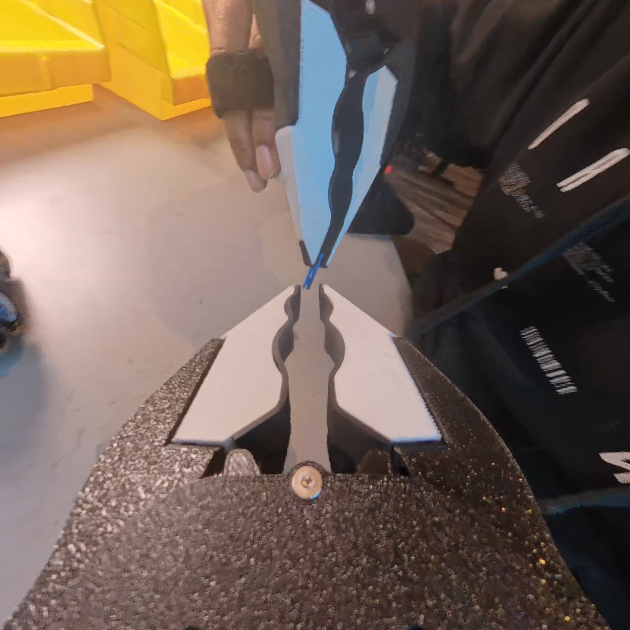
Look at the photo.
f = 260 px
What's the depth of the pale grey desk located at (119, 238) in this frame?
19.9 centimeters
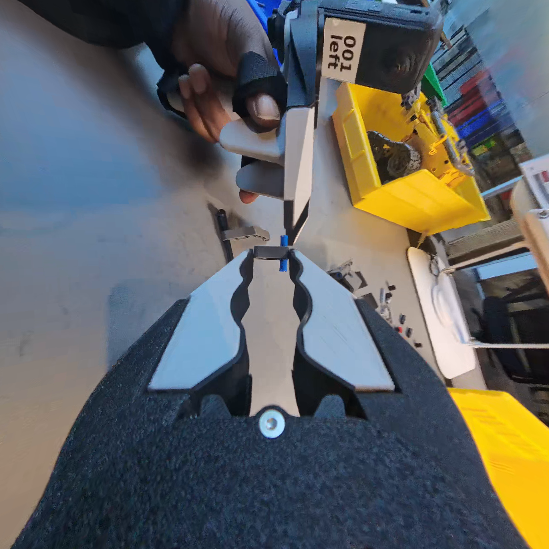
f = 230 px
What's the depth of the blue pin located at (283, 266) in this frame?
15.1 centimeters
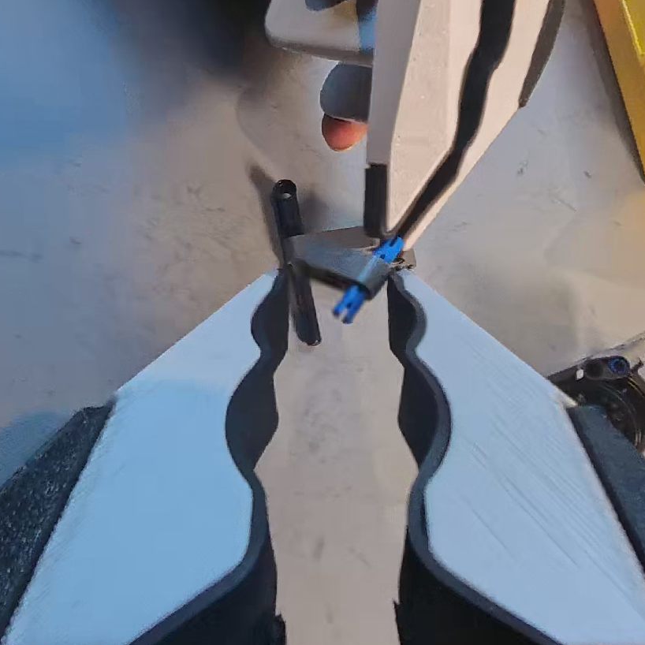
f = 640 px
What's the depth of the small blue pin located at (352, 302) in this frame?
14.4 centimeters
